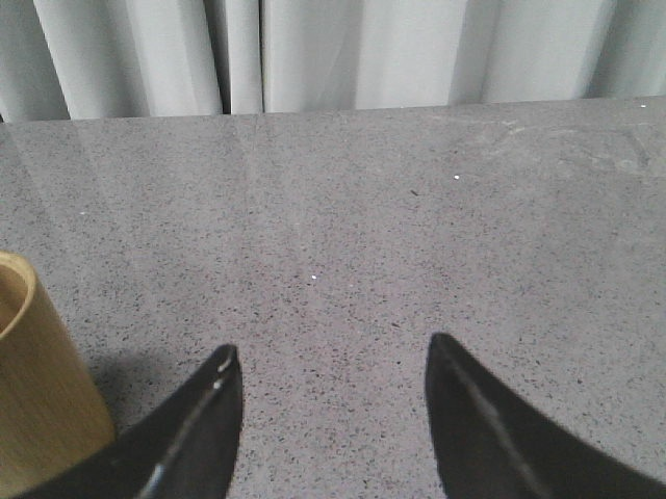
[request] In this image, is the point at <504, 338> over 600 millimeters away from the camera? Write 1 for yes and 0 for no.
[reply] 0
[request] How much is the distance from the point at <504, 338> to the point at <394, 295>?
[reply] 85 millimeters
[request] what depth is the point at <118, 32> at
[reply] 608 millimeters
[request] Need depth of the point at <597, 439> from the camera.
[reply] 307 millimeters
[request] depth from camera for the point at <65, 152>
[reply] 576 millimeters
